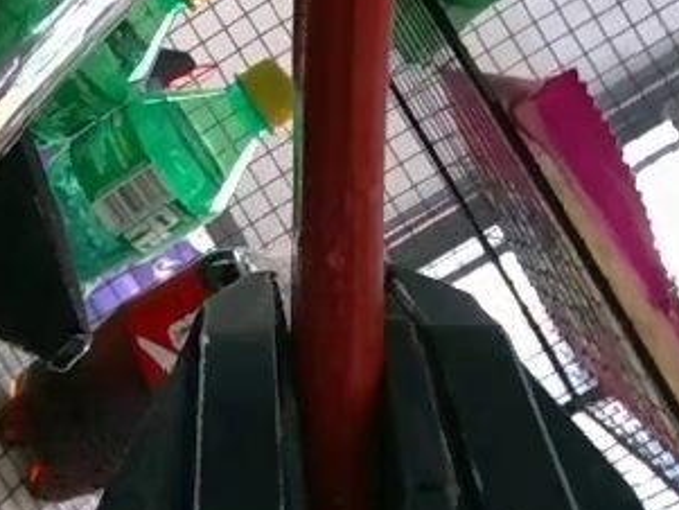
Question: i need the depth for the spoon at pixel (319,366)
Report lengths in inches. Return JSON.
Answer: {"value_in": null}

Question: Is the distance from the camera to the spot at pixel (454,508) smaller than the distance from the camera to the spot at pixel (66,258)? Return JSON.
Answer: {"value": true}

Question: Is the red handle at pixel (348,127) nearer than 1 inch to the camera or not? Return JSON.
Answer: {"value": false}

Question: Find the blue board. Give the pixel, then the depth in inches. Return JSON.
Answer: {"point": null, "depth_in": null}

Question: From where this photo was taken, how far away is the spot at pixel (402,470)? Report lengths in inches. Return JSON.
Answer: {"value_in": 2.7}

